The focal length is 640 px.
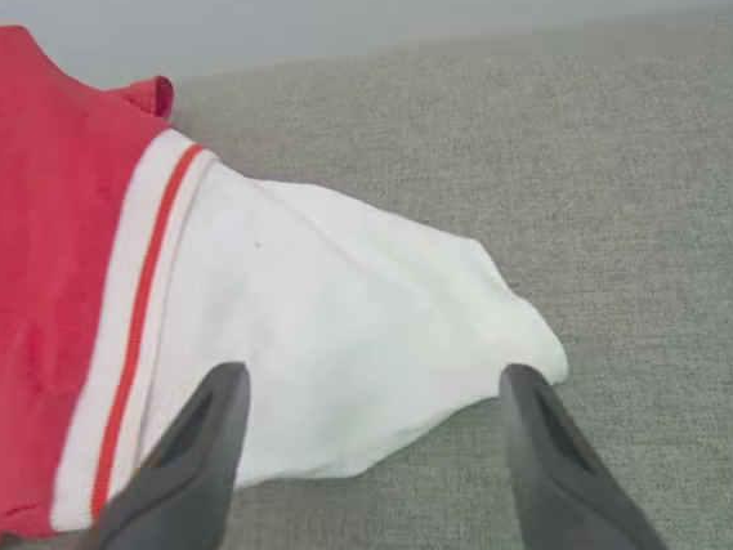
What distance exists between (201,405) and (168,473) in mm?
15

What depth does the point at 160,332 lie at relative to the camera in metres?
0.168

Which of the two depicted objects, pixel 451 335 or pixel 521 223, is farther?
pixel 521 223

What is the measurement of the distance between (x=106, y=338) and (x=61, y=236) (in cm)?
3.4

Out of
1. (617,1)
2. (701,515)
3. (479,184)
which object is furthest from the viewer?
(617,1)

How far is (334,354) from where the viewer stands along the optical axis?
0.552 feet

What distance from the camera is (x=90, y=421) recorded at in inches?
6.19

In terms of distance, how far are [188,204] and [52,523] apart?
91mm

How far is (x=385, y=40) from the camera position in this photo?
506 millimetres

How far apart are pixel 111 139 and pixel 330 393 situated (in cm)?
10.2

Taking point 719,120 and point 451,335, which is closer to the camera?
point 451,335

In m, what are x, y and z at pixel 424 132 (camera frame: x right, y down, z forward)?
(0.023, -0.057, 0.258)

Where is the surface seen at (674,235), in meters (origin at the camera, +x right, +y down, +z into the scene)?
(0.096, -0.012, 0.198)

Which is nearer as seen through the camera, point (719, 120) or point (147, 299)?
point (147, 299)

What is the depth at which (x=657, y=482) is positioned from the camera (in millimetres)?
151

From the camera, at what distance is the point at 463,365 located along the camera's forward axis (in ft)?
0.544

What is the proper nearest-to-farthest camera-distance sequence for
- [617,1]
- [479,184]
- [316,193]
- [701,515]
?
[701,515]
[316,193]
[479,184]
[617,1]

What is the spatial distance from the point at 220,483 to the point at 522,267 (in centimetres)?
13.5

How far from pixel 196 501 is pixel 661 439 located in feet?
0.406

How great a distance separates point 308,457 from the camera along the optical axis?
6.20 inches

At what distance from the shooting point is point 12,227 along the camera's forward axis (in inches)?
6.97

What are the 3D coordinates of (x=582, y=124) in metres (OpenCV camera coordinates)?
(0.082, -0.057, 0.243)

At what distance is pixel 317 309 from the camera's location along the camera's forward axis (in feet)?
0.566
